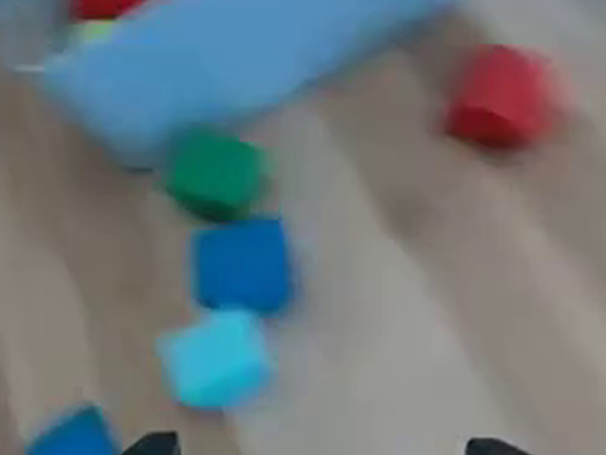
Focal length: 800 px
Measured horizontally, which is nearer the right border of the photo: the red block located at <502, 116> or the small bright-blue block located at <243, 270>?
the red block

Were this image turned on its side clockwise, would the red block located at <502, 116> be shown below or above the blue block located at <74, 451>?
below

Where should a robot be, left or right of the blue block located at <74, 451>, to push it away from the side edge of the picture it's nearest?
left

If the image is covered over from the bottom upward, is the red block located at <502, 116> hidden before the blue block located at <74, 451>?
no

